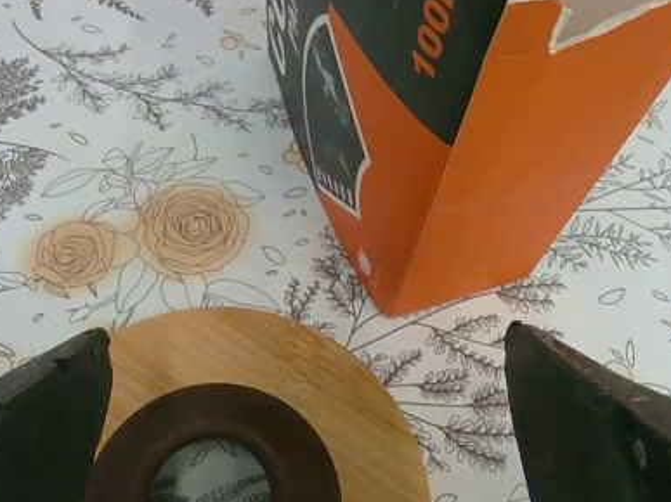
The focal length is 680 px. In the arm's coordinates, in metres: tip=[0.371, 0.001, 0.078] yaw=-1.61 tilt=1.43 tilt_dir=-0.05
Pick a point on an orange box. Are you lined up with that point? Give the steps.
Orange box: at (463, 102)
Spot straight below the gripper: (301, 427)
Offset right in the image ~ 0.030 m
Offset up in the image ~ 0.038 m
Image right, in the arm's axes = (cos(yaw), sin(yaw)) = (cos(-1.61), sin(-1.61)) = (-0.039, -0.999)
Image up, in the arm's axes = (-sin(yaw), cos(yaw)) = (0.999, -0.039)
Move = offset right * image right + offset up * image up = 0.030 * (-0.039, -0.999) + 0.038 * (0.999, -0.039) = (0.037, -0.031) m
Target = tip + move = (0.371, 0.001) + (0.037, -0.031) = (0.408, -0.030) m
Distance to move = sqrt(0.037**2 + (-0.031)**2) = 0.048 m
Lined up (within 0.02 m)? 0.048 >= 0.02, so no
